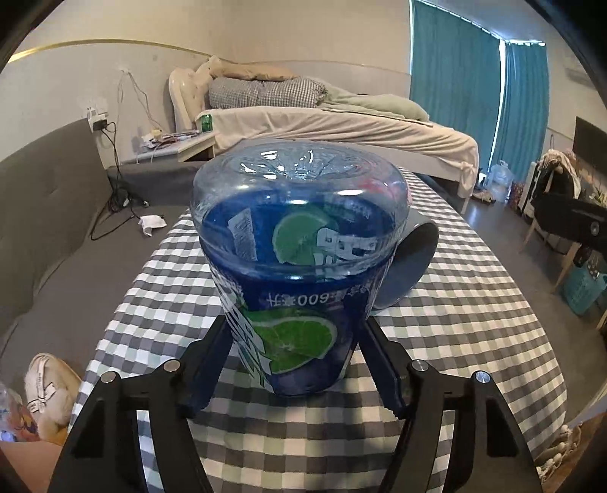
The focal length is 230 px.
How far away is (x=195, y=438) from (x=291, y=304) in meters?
0.097

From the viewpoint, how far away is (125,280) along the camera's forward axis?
1.495 ft

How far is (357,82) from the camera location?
6.891 ft

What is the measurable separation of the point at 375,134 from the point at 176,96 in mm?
1285

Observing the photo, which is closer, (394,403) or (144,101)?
(394,403)

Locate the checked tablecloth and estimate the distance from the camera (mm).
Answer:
[474,341], 128 mm

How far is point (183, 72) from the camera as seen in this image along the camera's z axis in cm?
107.7

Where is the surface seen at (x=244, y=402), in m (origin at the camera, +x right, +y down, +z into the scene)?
(-0.027, 0.077, 0.106)

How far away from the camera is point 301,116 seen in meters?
1.230

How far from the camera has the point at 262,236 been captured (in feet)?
0.190

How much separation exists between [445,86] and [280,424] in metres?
3.550

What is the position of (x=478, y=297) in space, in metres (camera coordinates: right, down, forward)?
(0.167, 0.035, 0.162)

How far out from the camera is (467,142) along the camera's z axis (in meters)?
1.114

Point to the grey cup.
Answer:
(413, 262)

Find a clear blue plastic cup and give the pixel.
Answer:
[296, 266]

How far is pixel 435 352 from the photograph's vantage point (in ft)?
0.414

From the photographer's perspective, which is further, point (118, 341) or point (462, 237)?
point (462, 237)

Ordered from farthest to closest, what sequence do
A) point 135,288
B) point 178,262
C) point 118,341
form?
point 178,262, point 135,288, point 118,341

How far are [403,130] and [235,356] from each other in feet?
5.069

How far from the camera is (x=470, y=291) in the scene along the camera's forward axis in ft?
0.551
